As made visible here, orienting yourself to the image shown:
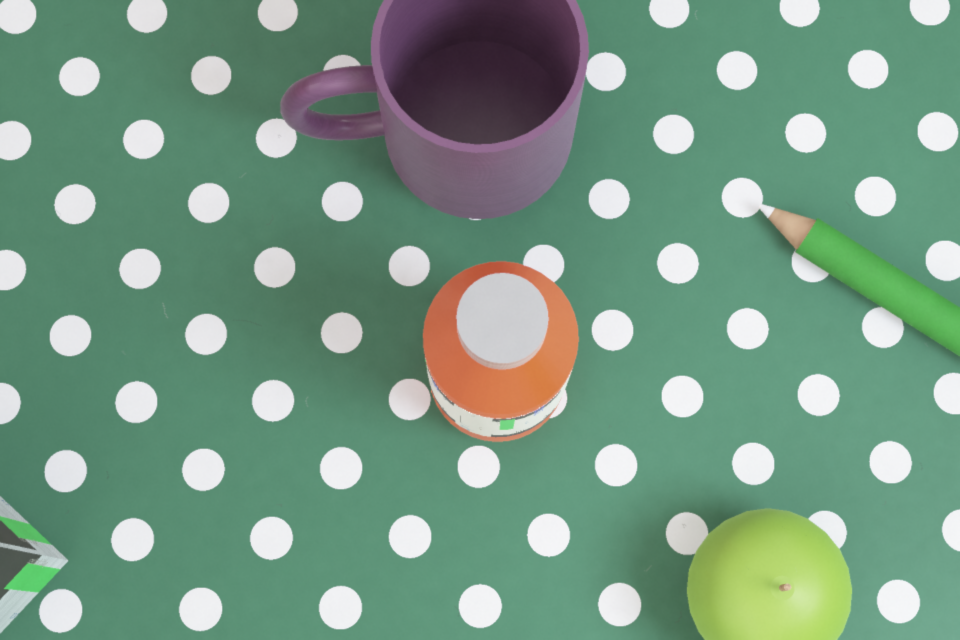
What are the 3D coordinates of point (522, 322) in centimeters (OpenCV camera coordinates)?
(1.4, 0.1, 55.1)

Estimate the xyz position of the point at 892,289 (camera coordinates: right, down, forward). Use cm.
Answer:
(16.0, -1.2, 65.6)

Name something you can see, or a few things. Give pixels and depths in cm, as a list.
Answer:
- bottle [499,349]: 54.9 cm

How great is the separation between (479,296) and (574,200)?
138 mm

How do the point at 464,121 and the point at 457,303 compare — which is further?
the point at 464,121

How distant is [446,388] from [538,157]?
95 mm

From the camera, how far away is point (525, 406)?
22.82 inches

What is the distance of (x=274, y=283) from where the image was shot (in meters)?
0.671

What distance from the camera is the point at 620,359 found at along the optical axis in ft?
2.185

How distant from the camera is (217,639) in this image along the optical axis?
0.645 meters

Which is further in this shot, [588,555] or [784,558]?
[588,555]

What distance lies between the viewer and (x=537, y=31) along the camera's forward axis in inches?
25.68

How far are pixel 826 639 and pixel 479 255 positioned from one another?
200 millimetres

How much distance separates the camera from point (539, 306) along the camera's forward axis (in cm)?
55.2

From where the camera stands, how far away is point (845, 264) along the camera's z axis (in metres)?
0.658

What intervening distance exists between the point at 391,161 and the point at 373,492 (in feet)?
0.437

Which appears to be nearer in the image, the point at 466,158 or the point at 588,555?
the point at 466,158

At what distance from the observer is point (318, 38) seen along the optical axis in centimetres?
69.1
